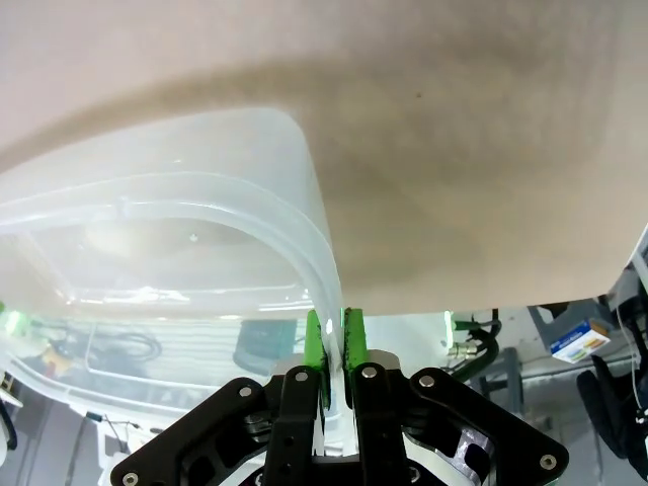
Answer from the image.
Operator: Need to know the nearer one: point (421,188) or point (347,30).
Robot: point (347,30)
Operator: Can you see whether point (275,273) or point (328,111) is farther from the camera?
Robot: It's point (275,273).
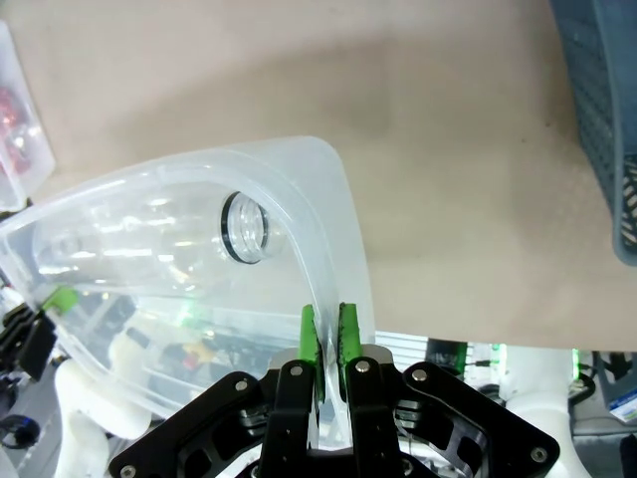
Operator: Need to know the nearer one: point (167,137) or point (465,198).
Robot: point (465,198)
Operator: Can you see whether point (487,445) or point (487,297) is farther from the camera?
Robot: It's point (487,297).
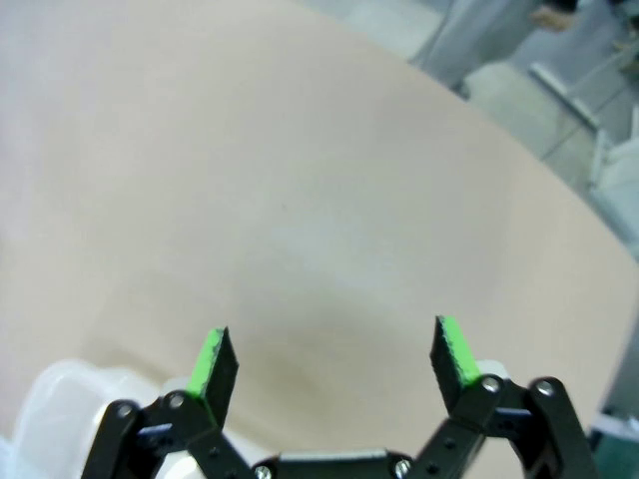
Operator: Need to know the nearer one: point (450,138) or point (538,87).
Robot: point (450,138)
